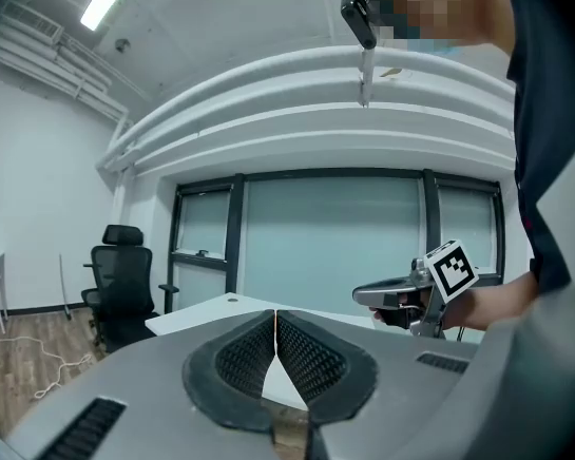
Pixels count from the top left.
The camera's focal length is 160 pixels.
real distance the spot at x=328, y=151 to the spot at x=386, y=191: 2.0 feet
farthest of the spot at x=328, y=151 and the spot at x=302, y=282: the spot at x=302, y=282
lens-to-spot at x=289, y=156 distance: 3.8 feet
true distance the spot at x=359, y=212 to the spot at x=270, y=274: 3.1 feet
